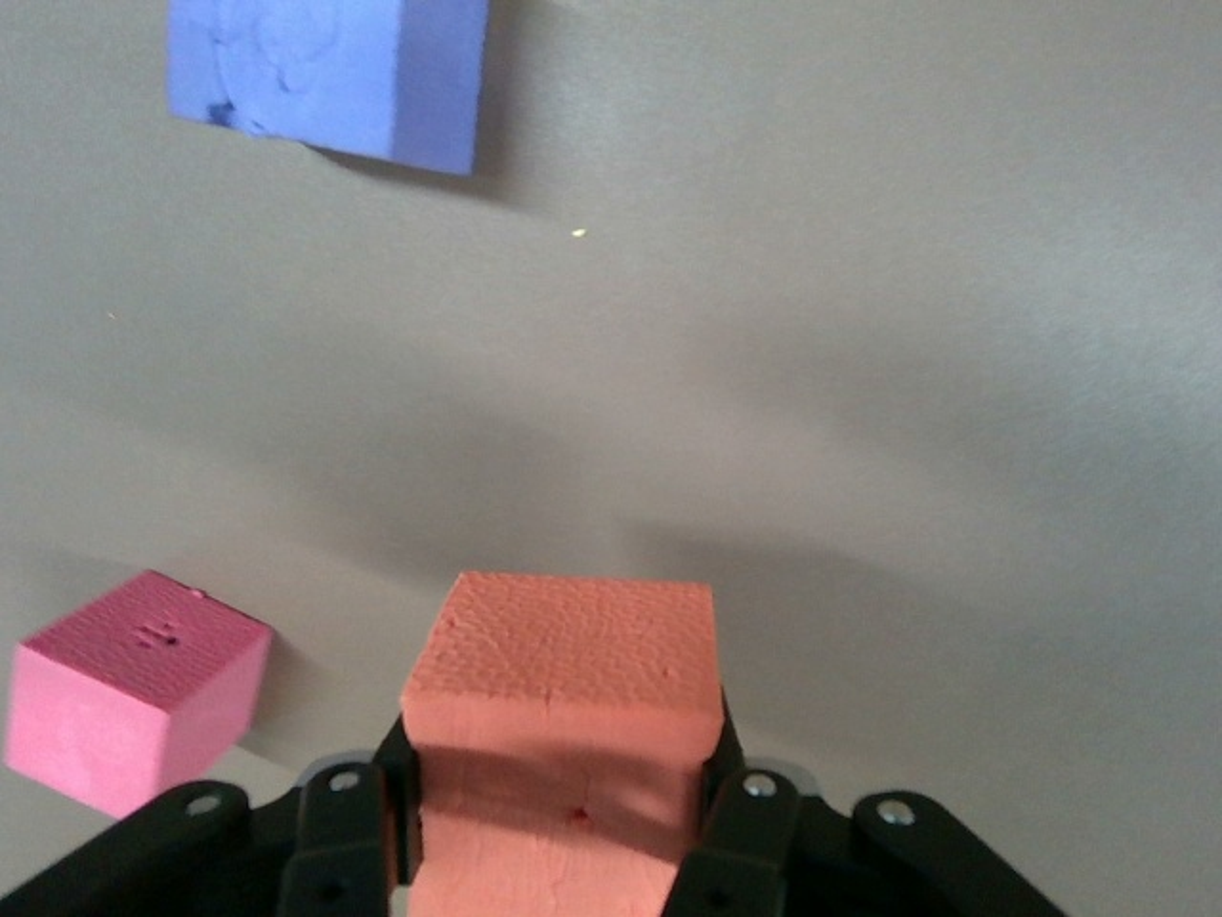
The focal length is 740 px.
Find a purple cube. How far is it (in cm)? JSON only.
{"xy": [323, 77], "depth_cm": 18.0}
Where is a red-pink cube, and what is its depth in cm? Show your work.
Pixel: (134, 686)
Edge pixels: (24, 642), (235, 741)
Apparent span = √((235 - 24)² + (741 - 642)²) = 233 px
True span ≈ 8.9 cm
Distance = focal length · true span / apparent span = 740 · 8.9 / 233 = 28.3 cm
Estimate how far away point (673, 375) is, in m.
0.25
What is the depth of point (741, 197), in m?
0.23
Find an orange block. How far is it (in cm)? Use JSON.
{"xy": [564, 660], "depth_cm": 14.1}
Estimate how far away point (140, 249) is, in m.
0.27
